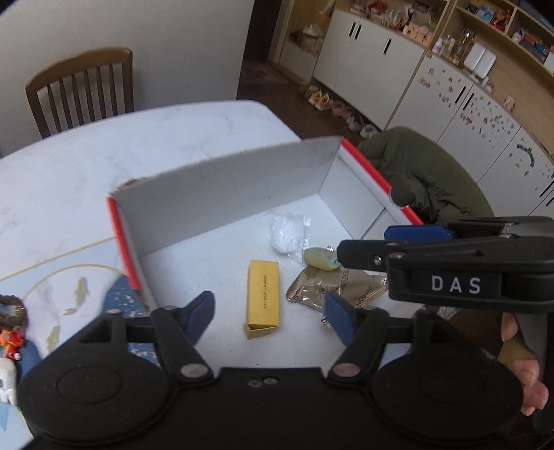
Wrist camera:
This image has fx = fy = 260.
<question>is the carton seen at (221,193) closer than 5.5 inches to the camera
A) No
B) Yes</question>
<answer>A)</answer>
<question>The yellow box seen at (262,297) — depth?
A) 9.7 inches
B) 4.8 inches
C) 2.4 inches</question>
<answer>A)</answer>
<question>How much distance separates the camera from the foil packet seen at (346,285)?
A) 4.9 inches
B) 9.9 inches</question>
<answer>B)</answer>
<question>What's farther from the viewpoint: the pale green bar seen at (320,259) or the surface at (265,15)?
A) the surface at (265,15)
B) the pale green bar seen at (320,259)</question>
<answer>A)</answer>
